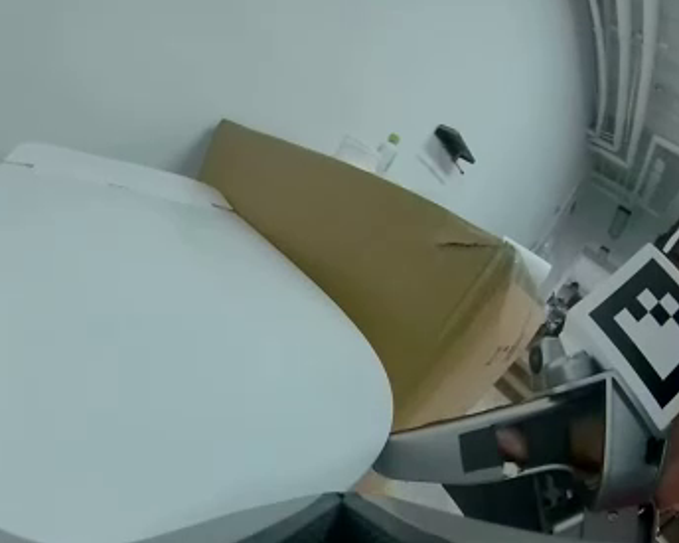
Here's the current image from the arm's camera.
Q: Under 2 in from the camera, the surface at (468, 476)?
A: nope
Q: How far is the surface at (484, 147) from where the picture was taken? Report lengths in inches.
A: 62.5 in
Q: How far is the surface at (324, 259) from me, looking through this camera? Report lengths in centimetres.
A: 41.9 cm
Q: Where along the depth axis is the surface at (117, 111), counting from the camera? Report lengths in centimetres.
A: 60.3 cm
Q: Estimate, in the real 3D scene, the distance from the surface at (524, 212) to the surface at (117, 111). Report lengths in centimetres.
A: 282.5 cm
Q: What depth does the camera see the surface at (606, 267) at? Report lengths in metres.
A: 3.241 m
